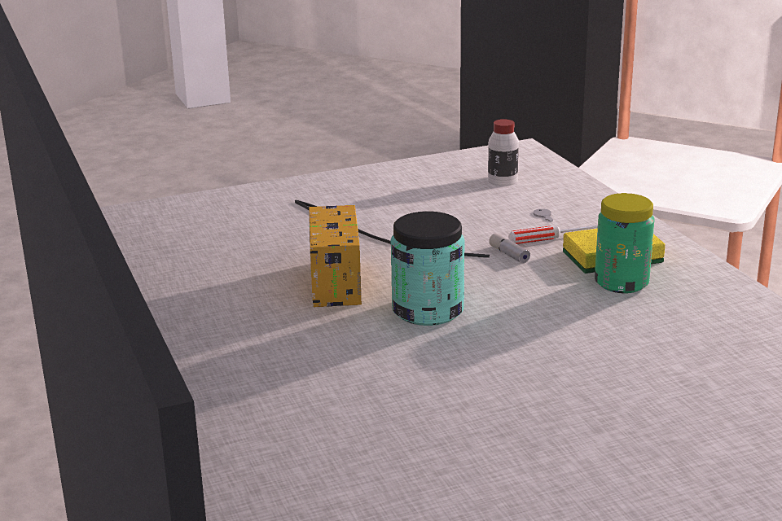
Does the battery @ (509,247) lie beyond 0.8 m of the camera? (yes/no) Yes
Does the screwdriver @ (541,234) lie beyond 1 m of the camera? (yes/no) Yes
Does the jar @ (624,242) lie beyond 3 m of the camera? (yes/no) No
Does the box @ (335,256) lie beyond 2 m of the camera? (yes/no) No
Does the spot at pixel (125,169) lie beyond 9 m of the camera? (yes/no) No
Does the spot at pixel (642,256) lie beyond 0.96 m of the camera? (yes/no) Yes
